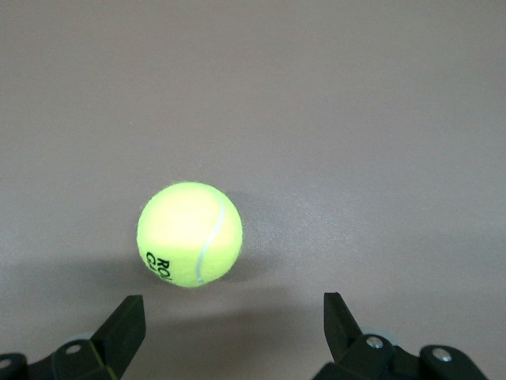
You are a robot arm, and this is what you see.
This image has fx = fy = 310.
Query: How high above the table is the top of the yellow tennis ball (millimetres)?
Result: 58 mm.
